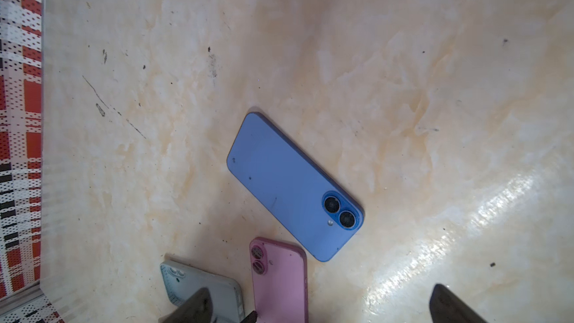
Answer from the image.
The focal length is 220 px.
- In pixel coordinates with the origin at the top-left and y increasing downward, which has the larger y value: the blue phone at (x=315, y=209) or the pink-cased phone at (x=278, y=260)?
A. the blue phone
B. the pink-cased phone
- B
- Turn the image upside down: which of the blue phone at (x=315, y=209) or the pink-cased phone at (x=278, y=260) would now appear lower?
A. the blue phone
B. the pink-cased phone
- A
